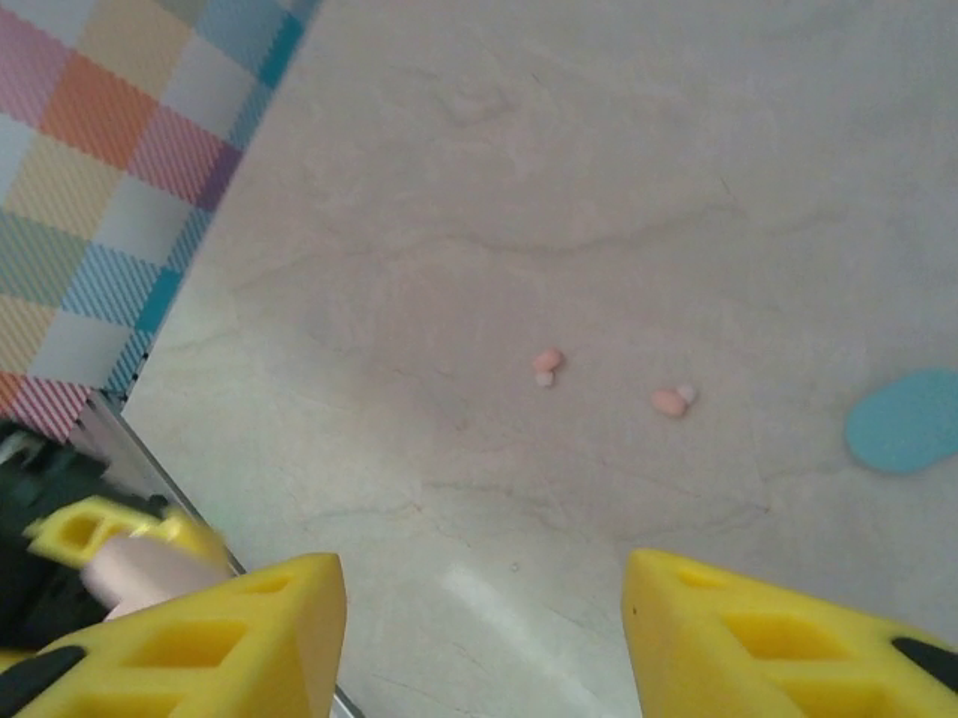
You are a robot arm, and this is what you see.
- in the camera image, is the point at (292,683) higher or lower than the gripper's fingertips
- lower
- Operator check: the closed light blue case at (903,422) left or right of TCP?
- right
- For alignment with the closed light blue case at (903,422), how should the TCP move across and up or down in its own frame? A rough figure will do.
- right 21 cm, down 8 cm
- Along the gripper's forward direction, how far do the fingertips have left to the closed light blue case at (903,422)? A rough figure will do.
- 17 cm
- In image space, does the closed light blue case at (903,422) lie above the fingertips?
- yes
